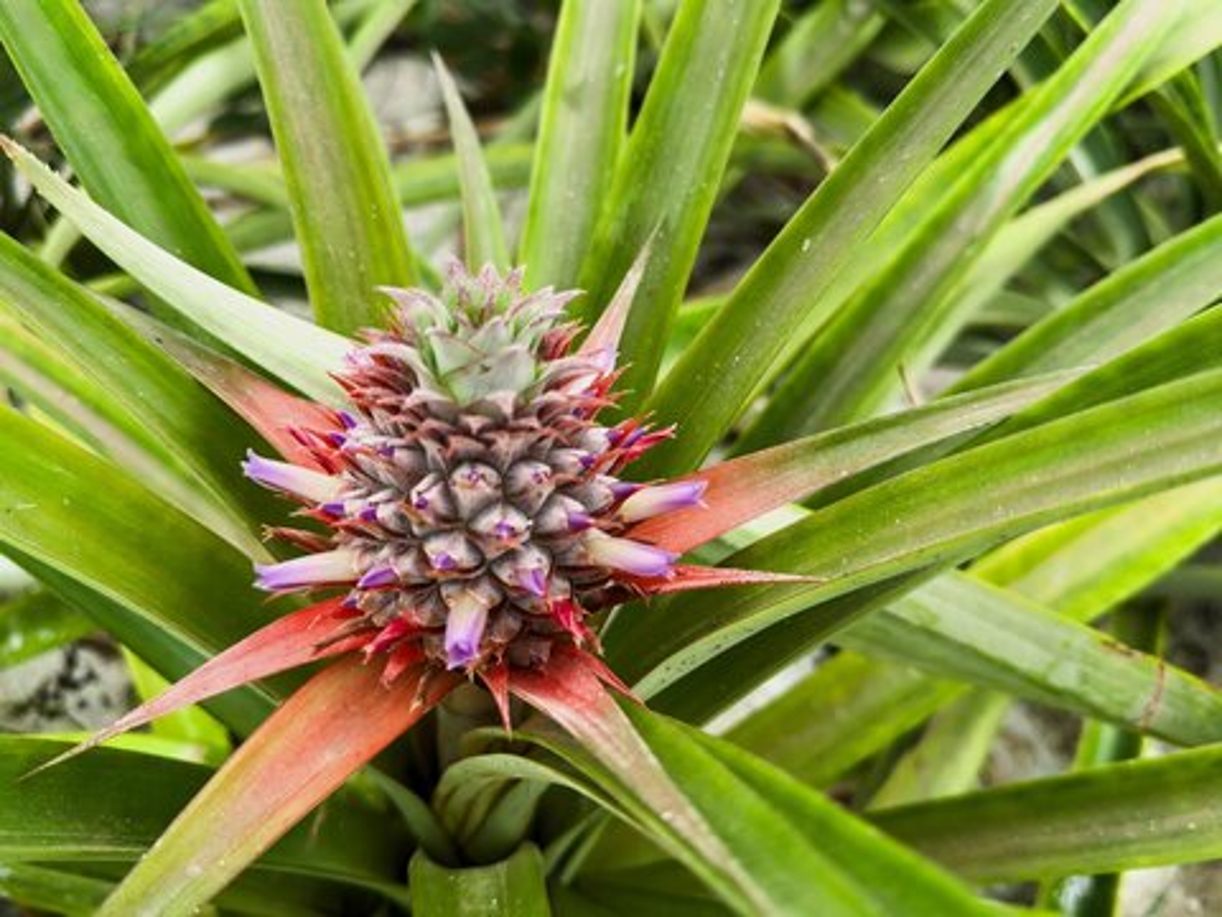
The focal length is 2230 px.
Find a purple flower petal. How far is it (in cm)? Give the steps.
Pixel: (309, 571)
Opposite edges: (255, 582), (355, 564)
Size in pixels = sqrt((355 - 255)**2 + (582 - 564)**2) = 102 px
Physical size ~ 2.1 cm
Distance from the camera = focal length * physical size / size in pixels = 2230 * 2.1 / 102 = 45.9 cm
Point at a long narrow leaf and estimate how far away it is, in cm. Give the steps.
Pixel: (474, 182)
Opposite edges: (439, 57), (495, 266)
Size in pixels = sqrt((495 - 439)**2 + (266 - 57)**2) = 216 px
Physical size ~ 5.4 cm
Distance from the camera = focal length * physical size / size in pixels = 2230 * 5.4 / 216 = 55.8 cm
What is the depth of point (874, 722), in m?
0.624
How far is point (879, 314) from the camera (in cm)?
58.6
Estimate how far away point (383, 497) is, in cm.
45.3
